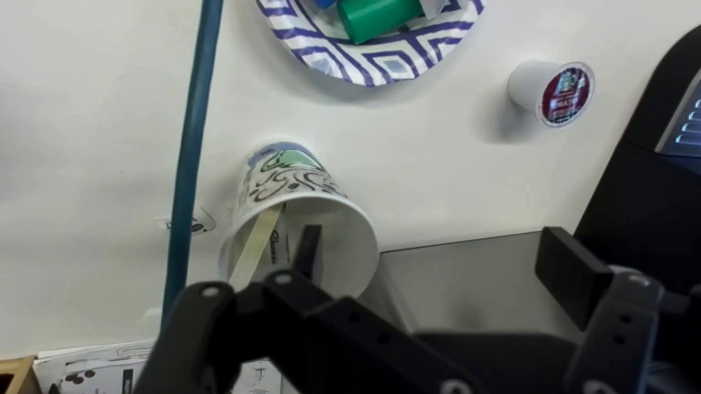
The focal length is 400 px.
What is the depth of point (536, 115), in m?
0.298
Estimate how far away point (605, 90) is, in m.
0.355
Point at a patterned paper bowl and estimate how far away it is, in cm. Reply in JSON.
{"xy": [383, 62], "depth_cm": 26.3}
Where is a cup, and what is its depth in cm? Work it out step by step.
Pixel: (551, 85)
Edge pixels: (549, 126), (552, 61)
Size in pixels = sqrt((552 - 549)^2 + (126 - 61)^2) = 65 px
Physical size ≈ 4.6 cm
Depth = focal length * physical size / size in pixels = 400 * 4.6 / 65 = 28.3 cm
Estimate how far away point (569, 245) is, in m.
0.137
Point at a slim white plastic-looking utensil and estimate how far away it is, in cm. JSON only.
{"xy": [266, 220], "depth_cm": 21.9}
